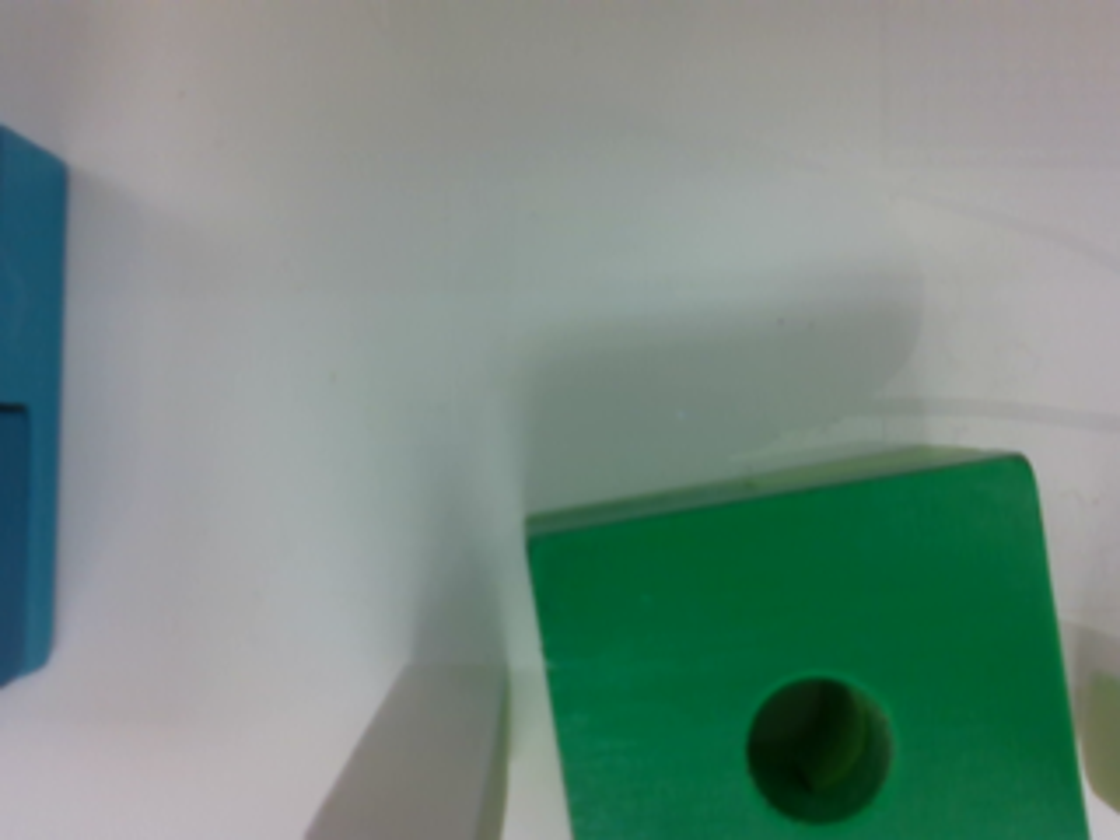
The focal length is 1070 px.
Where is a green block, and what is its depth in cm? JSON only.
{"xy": [806, 652], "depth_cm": 12.4}
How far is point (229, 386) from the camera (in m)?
0.150
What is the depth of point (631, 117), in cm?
15.1
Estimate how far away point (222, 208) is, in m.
0.150
